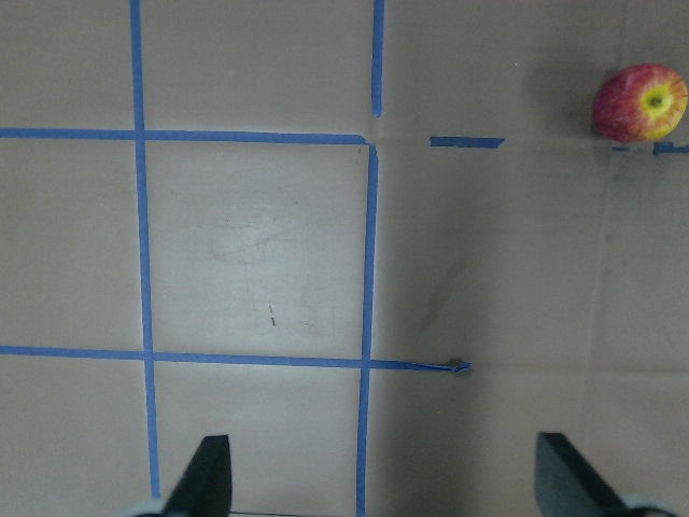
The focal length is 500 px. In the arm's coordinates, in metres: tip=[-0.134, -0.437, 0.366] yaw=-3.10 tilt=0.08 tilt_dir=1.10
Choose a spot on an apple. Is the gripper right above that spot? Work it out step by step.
Apple: at (640, 105)
Where the gripper would land: (372, 255)
Gap right in the picture: about 0.233 m
Gap up in the picture: about 0.140 m
Picture right, in the arm's axes = (cos(yaw), sin(yaw)) = (cos(-3.10), sin(-3.10)) = (-0.999, -0.042)
Picture up, in the arm's axes = (-sin(yaw), cos(yaw)) = (0.042, -0.999)
Move = gap right * picture right + gap up * picture up = 0.233 * (-0.999, -0.042) + 0.140 * (0.042, -0.999) = (-0.227, -0.150) m
New position = tip + move = (-0.134, -0.437) + (-0.227, -0.150) = (-0.361, -0.587) m
Length of the move = sqrt((-0.227)^2 + (-0.150)^2) = 0.272 m
Lined up (within 0.02 m)? 0.272 >= 0.02, so no
